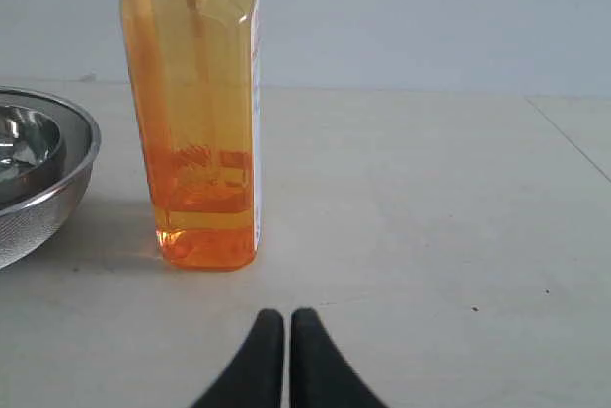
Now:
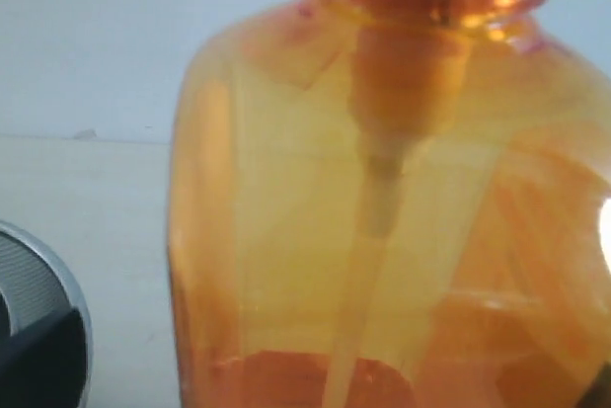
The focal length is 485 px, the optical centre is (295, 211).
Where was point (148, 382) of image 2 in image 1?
[128, 188]
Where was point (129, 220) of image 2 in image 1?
[115, 122]
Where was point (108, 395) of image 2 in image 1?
[105, 192]
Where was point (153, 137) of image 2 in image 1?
hidden
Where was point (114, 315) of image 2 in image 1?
[107, 163]
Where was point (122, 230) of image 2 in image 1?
[111, 126]
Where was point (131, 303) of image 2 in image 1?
[118, 158]
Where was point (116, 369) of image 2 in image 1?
[110, 183]
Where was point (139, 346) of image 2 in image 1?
[123, 175]
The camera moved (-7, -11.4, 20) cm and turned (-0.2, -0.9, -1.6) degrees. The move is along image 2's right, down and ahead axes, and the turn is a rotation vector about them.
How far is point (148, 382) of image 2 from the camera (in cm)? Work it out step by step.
In image 1: (128, 188)
Lens distortion: small
With the camera's turn undone = (128, 188) rotated by (0.2, 0.9, 1.6) degrees = (137, 182)
Parallax in y = 182 − 382 = -200 px
Pixels from centre = 182 − 211 = -29 px
Depth = (focal length × move down − pixels from centre × move ahead) ÷ parallax = (485 × (-11.4) − (-29) × 20) ÷ (-200) = (-5529 − (-580)) ÷ (-200) = -4949 ÷ (-200) = 24.7 cm
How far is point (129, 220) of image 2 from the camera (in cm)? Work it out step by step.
In image 1: (115, 122)
Lens distortion: small
With the camera's turn undone = (115, 122) rotated by (0.2, 0.9, 1.6) degrees = (126, 116)
Parallax in y = 116 − 220 = -104 px
Pixels from centre = 116 − 211 = -95 px
Depth = (focal length × move down − pixels from centre × move ahead) ÷ parallax = (485 × (-11.4) − (-95) × 20) ÷ (-104) = (-5529 − (-1900)) ÷ (-104) = -3629 ÷ (-104) = 34.9 cm
